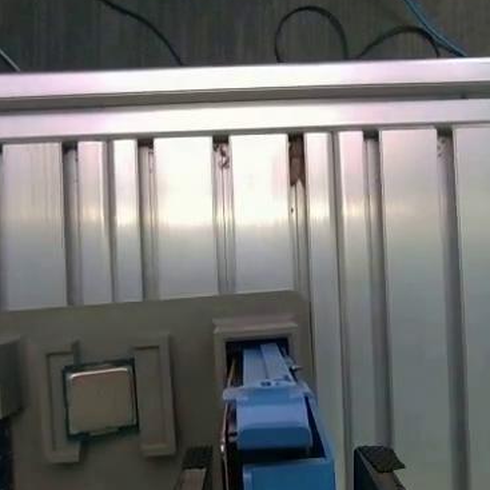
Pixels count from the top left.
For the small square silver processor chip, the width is 32 millimetres.
